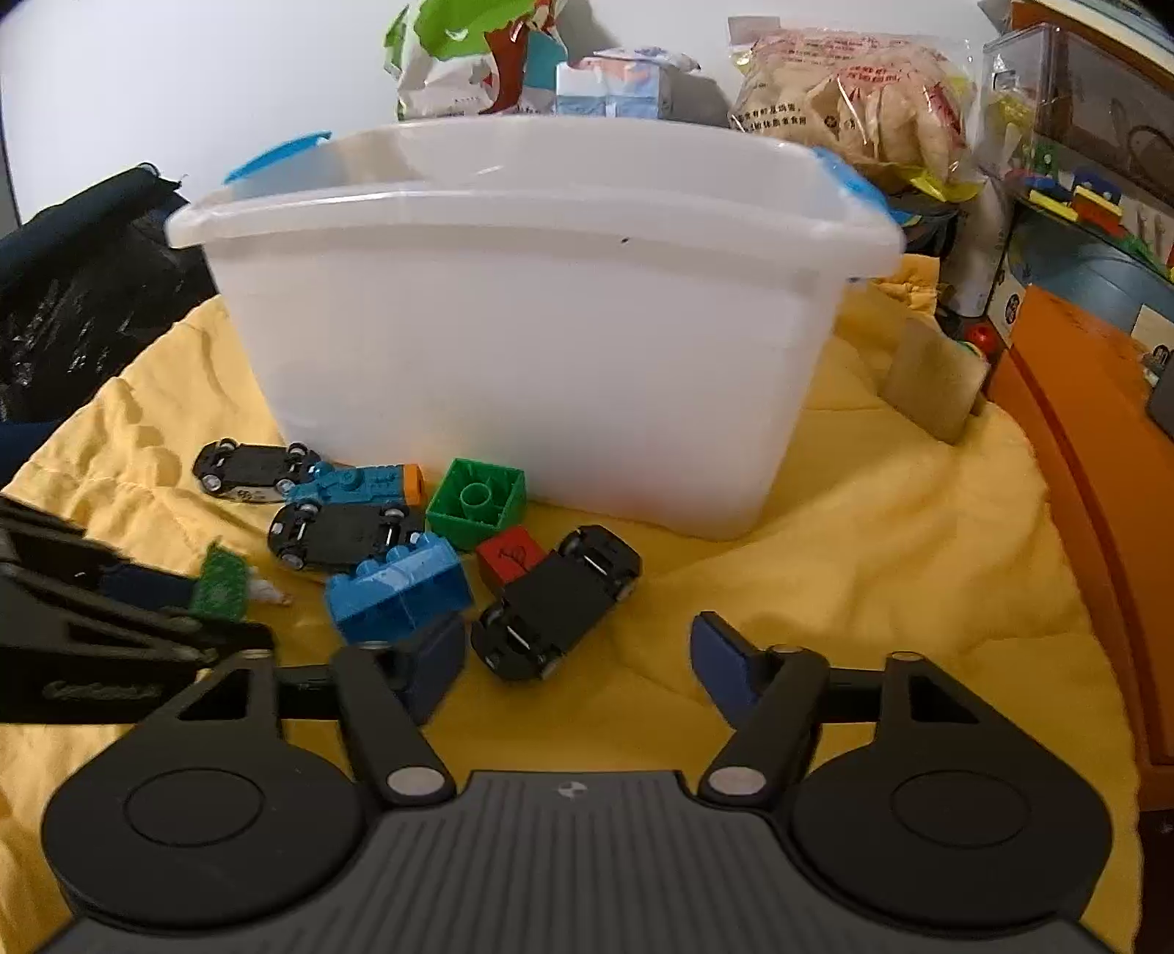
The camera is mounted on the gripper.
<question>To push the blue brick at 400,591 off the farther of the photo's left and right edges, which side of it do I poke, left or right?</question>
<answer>Left.</answer>
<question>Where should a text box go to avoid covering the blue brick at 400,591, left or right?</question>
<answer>Right.</answer>
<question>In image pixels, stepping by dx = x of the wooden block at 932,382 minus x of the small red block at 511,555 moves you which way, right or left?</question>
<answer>Right.</answer>
